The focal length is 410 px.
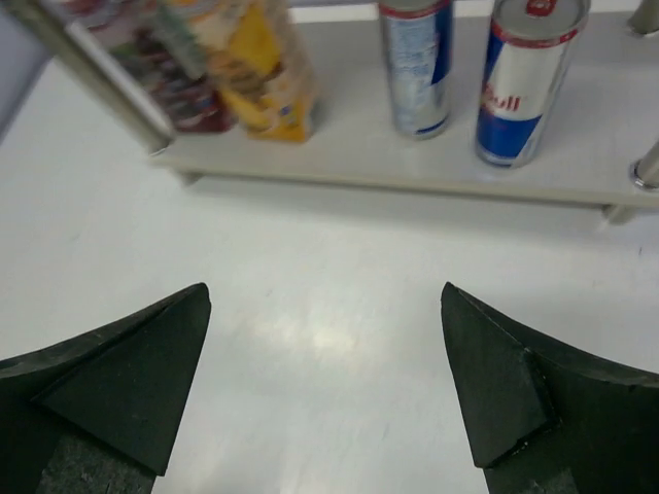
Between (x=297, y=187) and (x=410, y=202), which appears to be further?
(x=297, y=187)

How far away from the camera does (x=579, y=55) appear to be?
0.368m

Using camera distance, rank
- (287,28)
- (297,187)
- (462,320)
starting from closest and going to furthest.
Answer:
(462,320) < (287,28) < (297,187)

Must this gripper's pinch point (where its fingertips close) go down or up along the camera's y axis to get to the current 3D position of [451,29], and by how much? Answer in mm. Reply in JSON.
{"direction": "up", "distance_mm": 169}

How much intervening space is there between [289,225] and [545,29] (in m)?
0.291

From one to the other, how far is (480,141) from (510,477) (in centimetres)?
29.2

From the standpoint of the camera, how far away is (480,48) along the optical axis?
39.6cm

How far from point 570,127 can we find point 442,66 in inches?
5.25

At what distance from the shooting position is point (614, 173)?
0.319m

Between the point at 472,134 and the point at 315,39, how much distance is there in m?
0.214

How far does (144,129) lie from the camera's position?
406 millimetres

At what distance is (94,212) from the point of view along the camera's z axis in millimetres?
512

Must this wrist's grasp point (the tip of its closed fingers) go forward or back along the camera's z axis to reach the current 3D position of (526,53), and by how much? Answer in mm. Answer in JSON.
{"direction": "forward", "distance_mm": 84}

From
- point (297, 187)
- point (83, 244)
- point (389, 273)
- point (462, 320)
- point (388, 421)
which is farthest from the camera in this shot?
point (83, 244)

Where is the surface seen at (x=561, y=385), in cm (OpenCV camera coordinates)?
(3.7, 2.3, 6.7)

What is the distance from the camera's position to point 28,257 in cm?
50.8

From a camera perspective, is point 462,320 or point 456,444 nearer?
point 462,320

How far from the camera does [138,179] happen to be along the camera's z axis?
20.31 inches

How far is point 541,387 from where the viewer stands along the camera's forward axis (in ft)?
0.242

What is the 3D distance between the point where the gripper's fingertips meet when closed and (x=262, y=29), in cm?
23.1

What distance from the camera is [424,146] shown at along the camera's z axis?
1.203 feet

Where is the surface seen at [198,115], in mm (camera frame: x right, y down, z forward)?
(-137, -127, 396)

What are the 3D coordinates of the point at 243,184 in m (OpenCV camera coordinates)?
(-0.111, -0.071, 0.476)

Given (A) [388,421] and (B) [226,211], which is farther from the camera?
(B) [226,211]

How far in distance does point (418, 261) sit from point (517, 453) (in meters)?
0.314

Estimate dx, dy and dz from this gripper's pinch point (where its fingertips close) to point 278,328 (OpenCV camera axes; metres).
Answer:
(-0.053, 0.064, 0.250)
